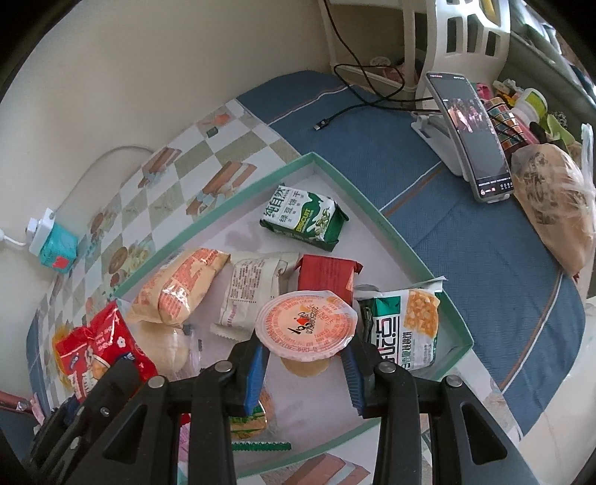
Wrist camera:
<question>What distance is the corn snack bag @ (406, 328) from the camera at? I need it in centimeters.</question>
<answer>It's 13.5 cm away.</answer>
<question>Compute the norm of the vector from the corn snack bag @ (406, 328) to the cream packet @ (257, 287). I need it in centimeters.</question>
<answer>11.7 cm</answer>
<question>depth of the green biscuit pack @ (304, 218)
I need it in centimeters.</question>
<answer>19.1 cm, roughly.</answer>
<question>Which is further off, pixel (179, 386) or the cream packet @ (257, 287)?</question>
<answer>It's the cream packet @ (257, 287).</answer>
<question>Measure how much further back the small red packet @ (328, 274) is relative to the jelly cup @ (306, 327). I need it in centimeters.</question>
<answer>6.2 cm, approximately.</answer>
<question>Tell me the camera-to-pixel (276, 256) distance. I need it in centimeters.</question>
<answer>Depth: 20.6 cm.</answer>
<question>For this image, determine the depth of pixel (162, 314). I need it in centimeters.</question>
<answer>The depth is 14.3 cm.</answer>
